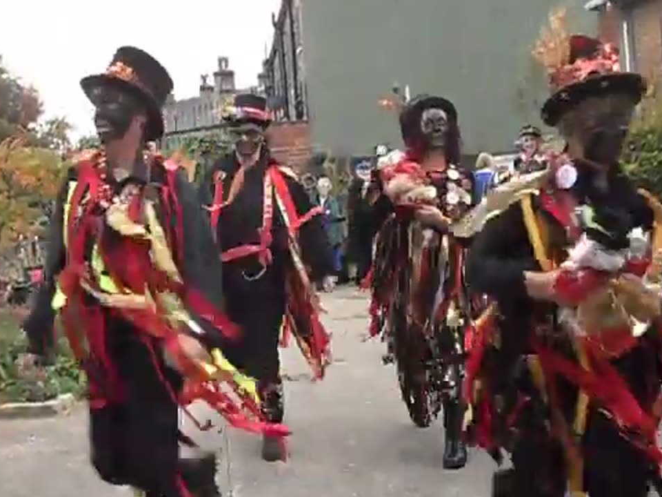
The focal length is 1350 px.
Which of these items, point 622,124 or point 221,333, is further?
point 221,333

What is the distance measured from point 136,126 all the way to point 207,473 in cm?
136

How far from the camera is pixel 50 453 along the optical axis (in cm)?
884

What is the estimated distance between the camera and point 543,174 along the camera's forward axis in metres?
4.24

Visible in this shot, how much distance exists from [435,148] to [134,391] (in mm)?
3251

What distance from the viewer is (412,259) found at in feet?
25.3

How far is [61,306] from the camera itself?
4994 millimetres

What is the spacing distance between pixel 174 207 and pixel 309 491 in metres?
2.61

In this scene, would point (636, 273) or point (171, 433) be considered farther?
point (171, 433)

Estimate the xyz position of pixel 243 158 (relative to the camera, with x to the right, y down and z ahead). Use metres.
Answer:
(-0.53, -0.55, 8.28)

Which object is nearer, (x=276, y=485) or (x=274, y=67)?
(x=276, y=485)

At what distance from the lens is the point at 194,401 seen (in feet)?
16.5

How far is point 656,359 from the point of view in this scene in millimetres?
4162

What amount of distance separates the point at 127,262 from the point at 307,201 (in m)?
3.40

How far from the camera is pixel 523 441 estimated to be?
426 centimetres

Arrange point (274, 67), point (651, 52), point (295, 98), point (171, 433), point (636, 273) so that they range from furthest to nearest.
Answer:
point (274, 67)
point (295, 98)
point (651, 52)
point (171, 433)
point (636, 273)

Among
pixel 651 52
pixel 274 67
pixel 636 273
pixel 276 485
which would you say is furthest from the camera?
pixel 274 67

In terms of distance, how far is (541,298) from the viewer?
4004 millimetres

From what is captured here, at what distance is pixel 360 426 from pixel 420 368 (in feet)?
4.62

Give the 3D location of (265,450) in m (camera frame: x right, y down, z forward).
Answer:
(-0.39, 1.21, 8.12)

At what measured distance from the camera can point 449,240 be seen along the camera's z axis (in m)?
7.52

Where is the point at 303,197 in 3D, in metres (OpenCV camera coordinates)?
(-0.17, -0.31, 8.27)

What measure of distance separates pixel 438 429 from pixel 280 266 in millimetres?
1575
